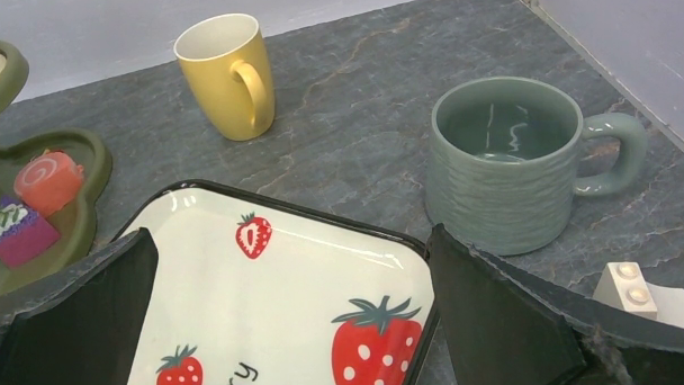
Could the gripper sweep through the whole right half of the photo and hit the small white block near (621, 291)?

yes

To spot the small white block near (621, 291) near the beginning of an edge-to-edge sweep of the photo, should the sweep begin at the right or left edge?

right

